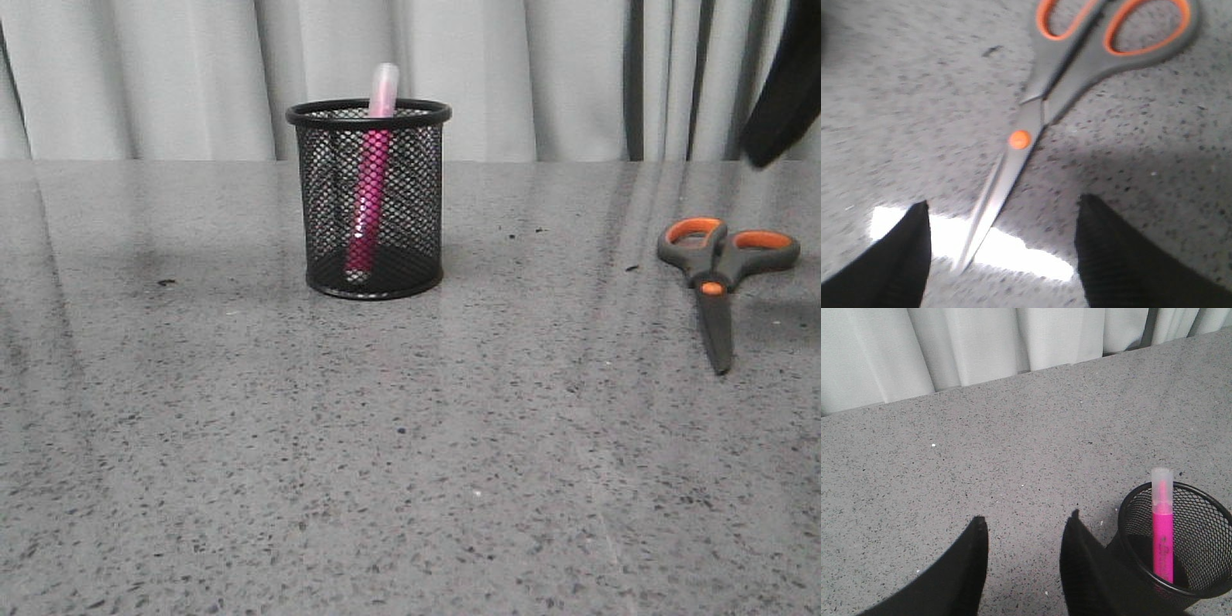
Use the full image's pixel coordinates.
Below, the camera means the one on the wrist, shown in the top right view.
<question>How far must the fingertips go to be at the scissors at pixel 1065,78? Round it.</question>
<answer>10 cm</answer>
